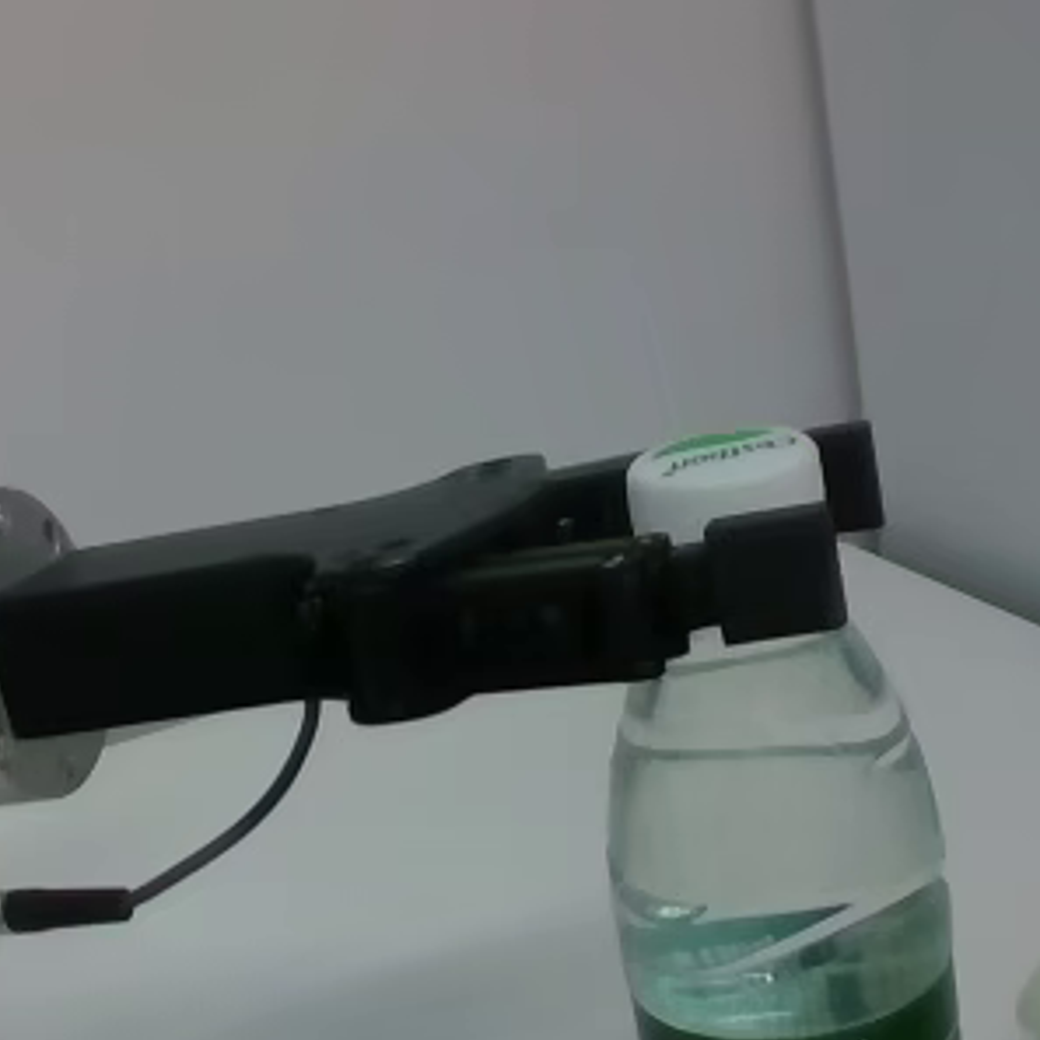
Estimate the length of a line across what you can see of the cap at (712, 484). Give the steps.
Actual size ~ 3.1 cm
Opposite edges: (632, 507), (817, 454)
Size in the image = sqrt((817 - 632)**2 + (507 - 454)**2) = 192 px
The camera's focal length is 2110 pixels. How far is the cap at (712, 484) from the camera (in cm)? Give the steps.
Depth = focal length * actual size / size in the image = 2110 * 3.1 / 192 = 34.1 cm
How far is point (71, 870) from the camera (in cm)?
68.6
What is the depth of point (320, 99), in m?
0.748
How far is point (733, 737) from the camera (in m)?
0.359
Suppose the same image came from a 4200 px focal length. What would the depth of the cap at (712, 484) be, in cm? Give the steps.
Depth = focal length * actual size / size in the image = 4200 * 3.1 / 192 = 67.8 cm
